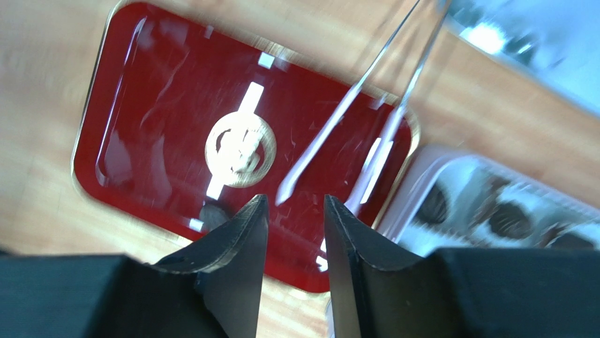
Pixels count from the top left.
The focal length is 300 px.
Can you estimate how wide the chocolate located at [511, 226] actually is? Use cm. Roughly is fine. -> 3 centimetres
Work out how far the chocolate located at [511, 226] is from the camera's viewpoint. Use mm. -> 219 millimetres
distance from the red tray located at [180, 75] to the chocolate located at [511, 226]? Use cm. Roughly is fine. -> 27 centimetres
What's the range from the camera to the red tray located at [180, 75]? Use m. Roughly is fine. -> 0.24 metres
